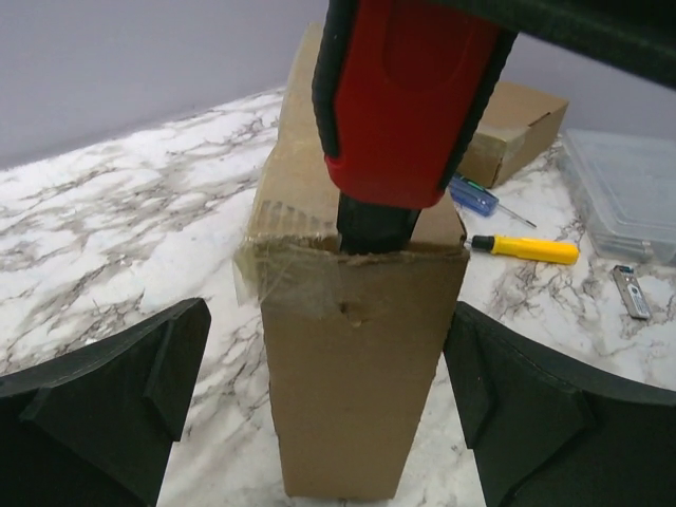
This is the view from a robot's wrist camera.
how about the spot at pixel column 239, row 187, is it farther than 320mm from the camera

Yes

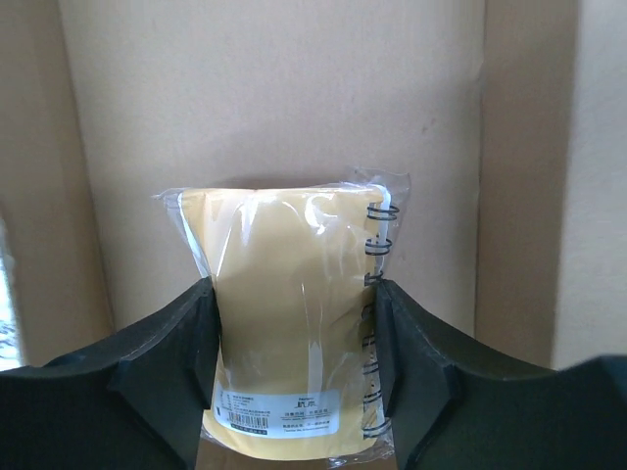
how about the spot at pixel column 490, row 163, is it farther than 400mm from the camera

No

